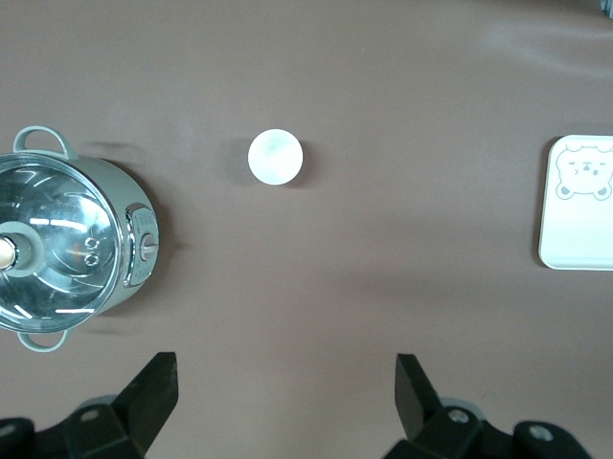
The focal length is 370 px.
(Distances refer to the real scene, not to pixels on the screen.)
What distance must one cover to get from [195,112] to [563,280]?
0.68 m

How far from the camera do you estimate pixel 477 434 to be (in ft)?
0.32

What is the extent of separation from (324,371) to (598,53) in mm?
686

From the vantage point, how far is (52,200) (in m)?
0.55

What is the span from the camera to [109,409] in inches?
4.24

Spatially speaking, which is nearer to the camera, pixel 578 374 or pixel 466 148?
pixel 466 148

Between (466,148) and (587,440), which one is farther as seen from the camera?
(587,440)

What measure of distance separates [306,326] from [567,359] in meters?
0.47

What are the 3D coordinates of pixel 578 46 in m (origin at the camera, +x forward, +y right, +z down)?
(0.585, 0.426, -0.298)

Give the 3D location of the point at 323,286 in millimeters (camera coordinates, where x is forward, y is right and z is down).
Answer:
(631, 23, 90)

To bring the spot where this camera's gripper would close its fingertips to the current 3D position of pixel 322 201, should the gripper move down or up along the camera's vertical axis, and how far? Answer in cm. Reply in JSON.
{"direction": "up", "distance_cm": 11.6}

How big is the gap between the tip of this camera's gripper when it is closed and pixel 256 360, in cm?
51.4

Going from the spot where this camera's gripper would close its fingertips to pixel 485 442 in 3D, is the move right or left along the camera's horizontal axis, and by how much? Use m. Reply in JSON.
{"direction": "right", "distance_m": 0.057}

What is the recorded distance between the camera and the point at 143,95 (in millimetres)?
591

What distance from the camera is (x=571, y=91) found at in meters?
0.59

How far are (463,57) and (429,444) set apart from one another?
0.64 meters

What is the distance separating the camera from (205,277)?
62.8 centimetres

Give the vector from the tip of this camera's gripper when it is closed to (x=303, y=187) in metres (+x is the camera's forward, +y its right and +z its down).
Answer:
(0.447, 0.000, -0.137)

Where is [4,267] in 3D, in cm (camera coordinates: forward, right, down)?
(42.9, -35.6, 3.9)

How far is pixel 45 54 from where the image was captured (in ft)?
1.91

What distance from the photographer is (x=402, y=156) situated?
60.5cm

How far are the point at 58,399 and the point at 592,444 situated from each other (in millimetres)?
961

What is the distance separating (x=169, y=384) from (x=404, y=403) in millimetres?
91

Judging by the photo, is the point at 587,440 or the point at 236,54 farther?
the point at 587,440

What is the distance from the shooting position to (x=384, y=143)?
0.60 meters
